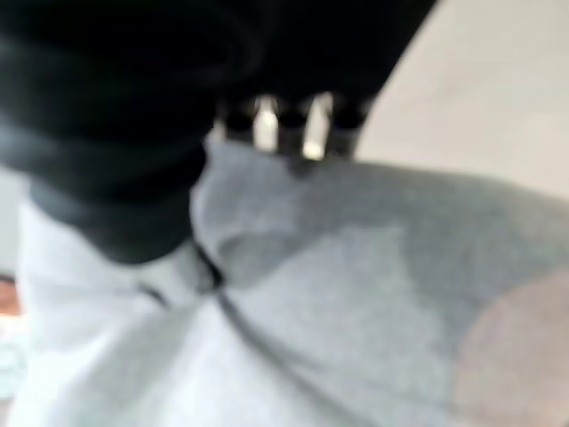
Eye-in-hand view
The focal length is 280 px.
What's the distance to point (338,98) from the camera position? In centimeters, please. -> 10.2cm or so.
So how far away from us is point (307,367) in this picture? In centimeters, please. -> Roughly 8.0cm.
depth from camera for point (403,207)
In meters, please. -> About 0.095m.
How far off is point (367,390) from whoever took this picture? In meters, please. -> Maybe 0.076m.
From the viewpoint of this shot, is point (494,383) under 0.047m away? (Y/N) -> N
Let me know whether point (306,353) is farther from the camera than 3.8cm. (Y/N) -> Y
